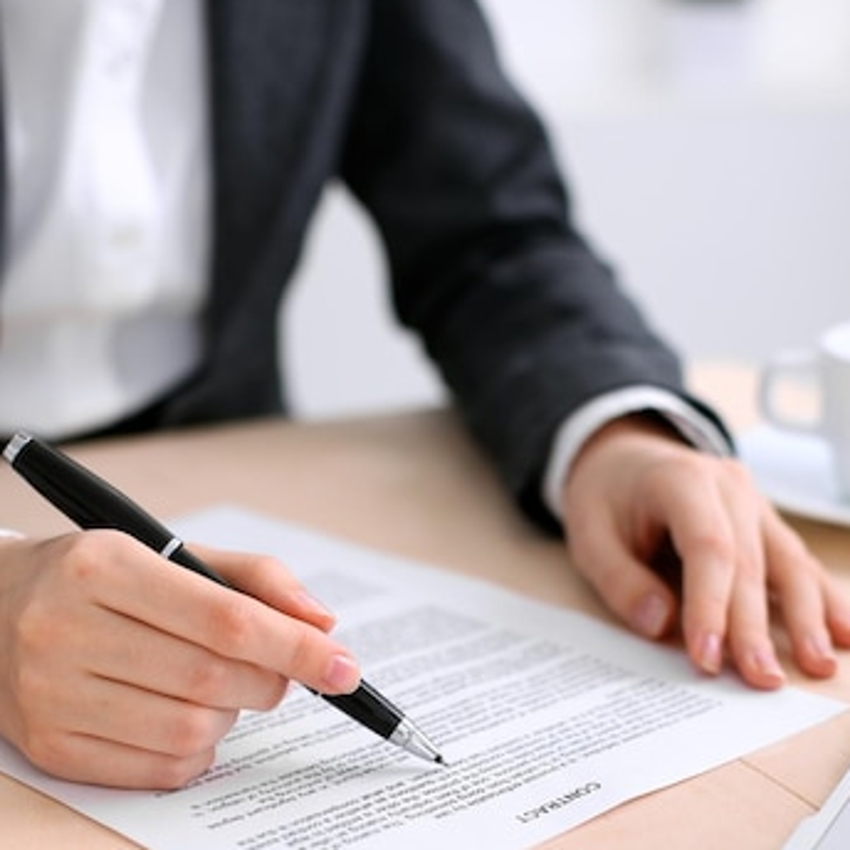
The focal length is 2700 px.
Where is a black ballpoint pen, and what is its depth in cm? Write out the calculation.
Position in the image: (164, 542)
Opposite edges: (11, 443), (441, 759)
Apparent span = sqrt((441 - 11)^2 + (759 - 443)^2) = 534 px
True span ≈ 13.0 cm
Distance from the camera = focal length * true span / apparent span = 2700 * 13.0 / 534 = 65.7 cm
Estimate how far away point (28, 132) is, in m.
0.903
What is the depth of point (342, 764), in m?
0.646
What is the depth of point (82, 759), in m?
0.635
